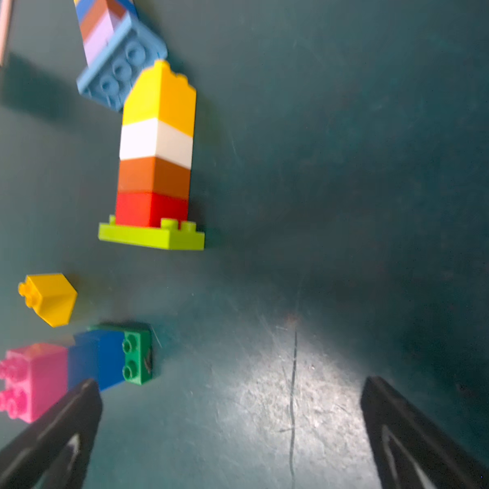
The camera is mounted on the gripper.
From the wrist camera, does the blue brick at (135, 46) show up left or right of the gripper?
Left
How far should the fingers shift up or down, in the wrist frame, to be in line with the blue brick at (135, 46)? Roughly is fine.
116 mm up
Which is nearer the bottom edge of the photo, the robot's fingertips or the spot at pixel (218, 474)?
The spot at pixel (218, 474)
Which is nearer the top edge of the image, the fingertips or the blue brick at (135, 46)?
The blue brick at (135, 46)
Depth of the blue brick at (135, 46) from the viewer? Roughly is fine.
191 mm
